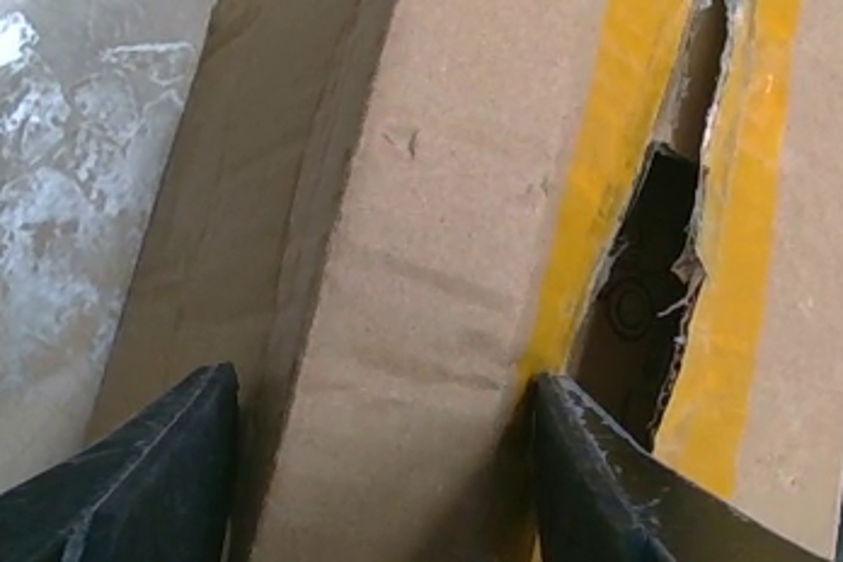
The horizontal offset in the image from the tool tip to the box seen at (534,112) is 2.4 centimetres right.
Measured along the approach axis, the fingertips are short of the box seen at (534,112) by 3.0 centimetres.
